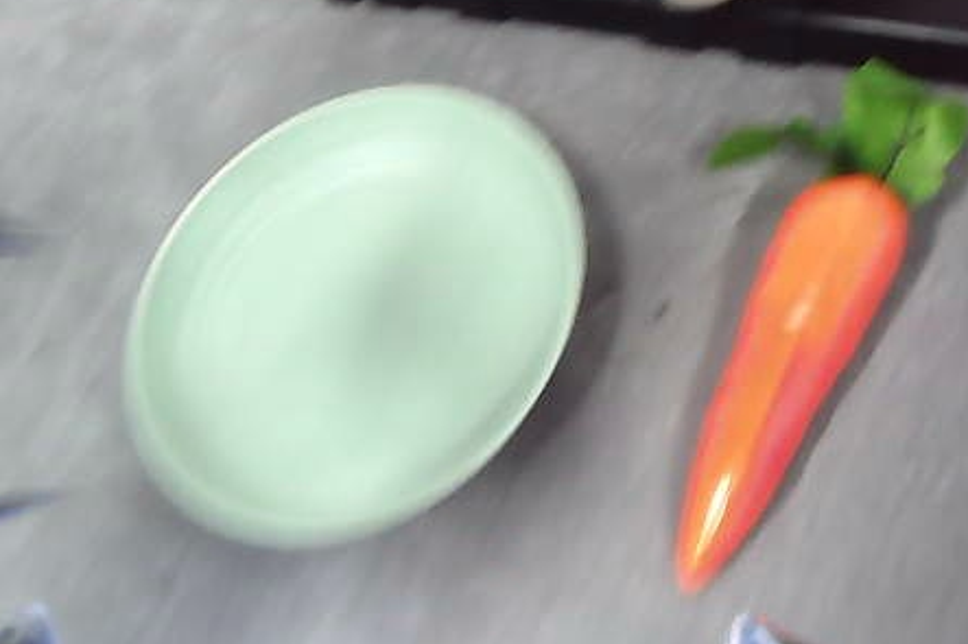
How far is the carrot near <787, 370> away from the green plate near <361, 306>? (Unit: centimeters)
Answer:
That's roughly 18.0cm.
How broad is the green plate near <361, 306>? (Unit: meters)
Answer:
I'd say 0.218m.
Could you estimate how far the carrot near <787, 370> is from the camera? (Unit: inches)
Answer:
Around 12.5in.
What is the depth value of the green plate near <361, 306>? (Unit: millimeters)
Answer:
The green plate near <361, 306> sits about 424mm away.
